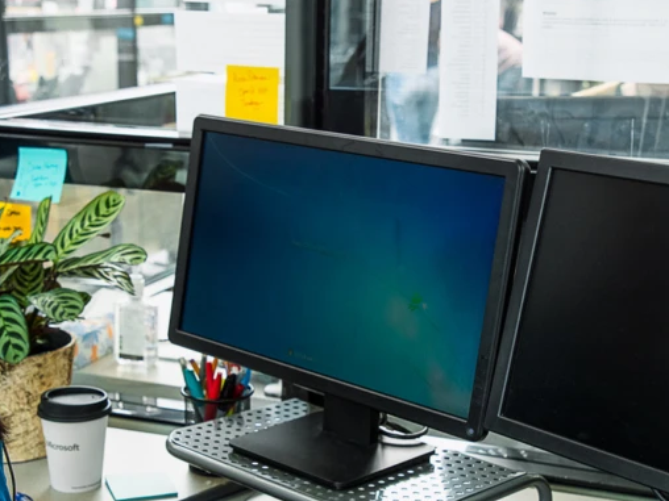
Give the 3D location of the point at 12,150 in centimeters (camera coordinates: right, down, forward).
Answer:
(-53, -16, 198)

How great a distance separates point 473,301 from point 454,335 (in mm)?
45

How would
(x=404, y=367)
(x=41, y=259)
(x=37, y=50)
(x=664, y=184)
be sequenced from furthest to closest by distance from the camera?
(x=37, y=50)
(x=41, y=259)
(x=404, y=367)
(x=664, y=184)

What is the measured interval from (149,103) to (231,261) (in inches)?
20.1

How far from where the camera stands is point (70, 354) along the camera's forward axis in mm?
1736

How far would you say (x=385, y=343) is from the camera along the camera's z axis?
1.35m

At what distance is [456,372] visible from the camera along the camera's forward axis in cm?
129

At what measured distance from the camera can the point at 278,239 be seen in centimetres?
144

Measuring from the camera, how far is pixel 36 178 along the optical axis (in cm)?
195

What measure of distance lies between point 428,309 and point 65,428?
54 cm

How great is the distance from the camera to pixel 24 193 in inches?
76.9

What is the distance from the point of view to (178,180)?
1.88m

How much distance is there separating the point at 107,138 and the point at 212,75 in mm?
211

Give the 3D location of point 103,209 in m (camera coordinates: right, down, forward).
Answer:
(-0.34, -0.06, 1.76)

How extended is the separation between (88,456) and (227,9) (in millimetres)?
694

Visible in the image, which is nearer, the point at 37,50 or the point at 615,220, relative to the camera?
the point at 615,220

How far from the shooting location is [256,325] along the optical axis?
1.48 m

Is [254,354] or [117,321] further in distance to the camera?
[117,321]

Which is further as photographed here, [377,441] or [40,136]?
[40,136]

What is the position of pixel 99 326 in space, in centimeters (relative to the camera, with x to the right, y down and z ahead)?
(-40, 13, 201)

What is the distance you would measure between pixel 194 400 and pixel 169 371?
32cm

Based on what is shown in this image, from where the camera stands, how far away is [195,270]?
5.05 feet

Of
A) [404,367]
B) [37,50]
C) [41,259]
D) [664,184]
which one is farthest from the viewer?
[37,50]
